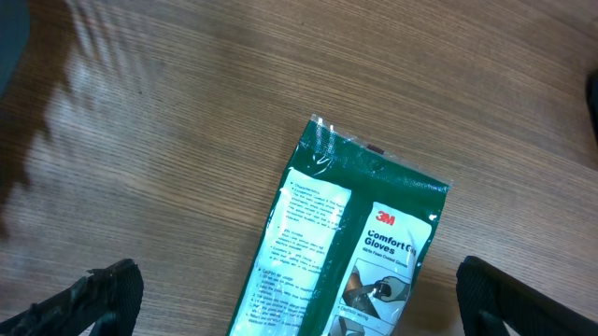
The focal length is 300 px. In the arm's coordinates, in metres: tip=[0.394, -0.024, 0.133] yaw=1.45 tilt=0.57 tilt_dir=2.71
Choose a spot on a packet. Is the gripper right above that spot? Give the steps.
Packet: pixel (353, 218)
Spot straight below the gripper: (263, 228)
Error right in the image ≈ 0.070 m
Error up in the image ≈ 0.007 m
Image right, in the arm's axes = (cos(yaw), sin(yaw)) = (cos(1.45), sin(1.45)) = (0.121, 0.993)
Image up, in the arm's axes = (-sin(yaw), cos(yaw)) = (-0.993, 0.121)
Move = error right · image right + error up · image up = 0.070 · (0.121, 0.993) + 0.007 · (-0.993, 0.121) = (0.002, 0.070) m
Target = tip + move = (0.394, -0.024) + (0.002, 0.070) = (0.396, 0.046) m
Distance to move = √(0.002² + 0.070²) = 0.070 m
Lined up (within 0.02 m)? 0.070 ≥ 0.02, so no
